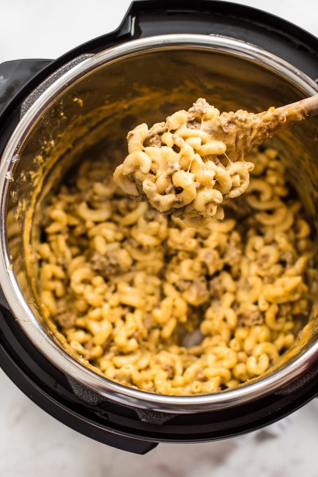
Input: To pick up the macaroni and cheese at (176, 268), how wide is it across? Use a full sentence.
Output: The real-world width of the macaroni and cheese at (176, 268) is close to 21.9 cm.
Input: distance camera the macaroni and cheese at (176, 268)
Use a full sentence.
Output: The image puts the macaroni and cheese at (176, 268) at a depth of 65.0 cm.
